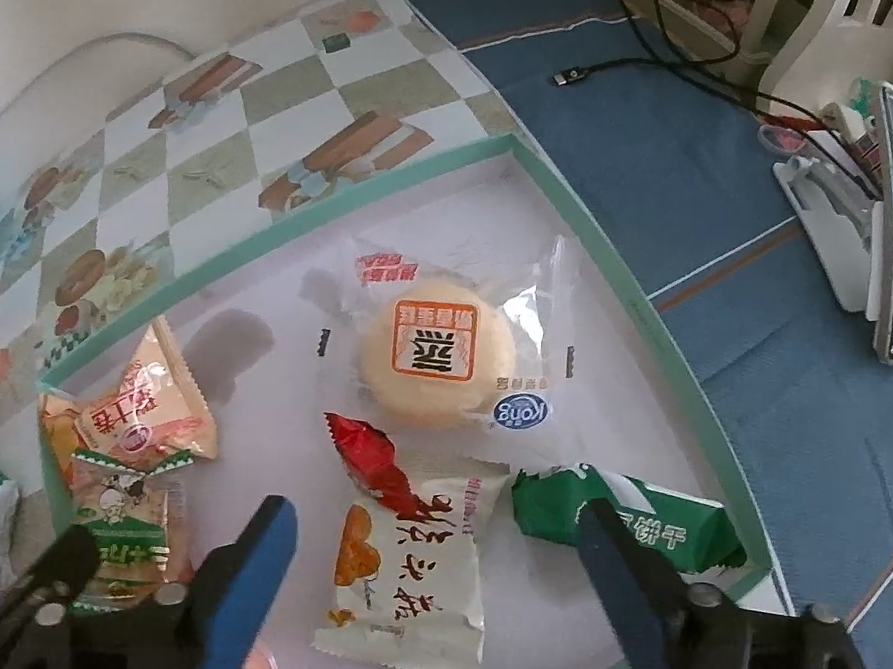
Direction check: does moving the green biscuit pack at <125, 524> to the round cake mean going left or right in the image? right
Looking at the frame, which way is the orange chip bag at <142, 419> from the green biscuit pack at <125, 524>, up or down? up
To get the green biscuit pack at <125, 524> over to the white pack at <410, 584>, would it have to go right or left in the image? right
